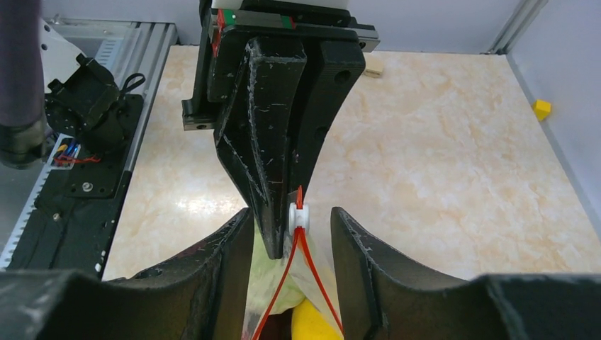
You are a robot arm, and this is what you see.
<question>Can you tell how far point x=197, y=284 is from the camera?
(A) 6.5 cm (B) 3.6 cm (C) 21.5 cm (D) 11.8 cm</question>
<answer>A</answer>
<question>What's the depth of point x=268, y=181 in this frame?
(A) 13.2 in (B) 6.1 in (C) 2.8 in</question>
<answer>B</answer>
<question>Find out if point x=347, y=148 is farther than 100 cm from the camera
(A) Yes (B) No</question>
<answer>B</answer>
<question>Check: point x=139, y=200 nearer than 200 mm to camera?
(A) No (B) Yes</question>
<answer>A</answer>
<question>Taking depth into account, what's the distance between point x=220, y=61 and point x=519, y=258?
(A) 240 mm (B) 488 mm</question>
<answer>B</answer>
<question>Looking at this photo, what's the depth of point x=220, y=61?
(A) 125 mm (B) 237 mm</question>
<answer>A</answer>
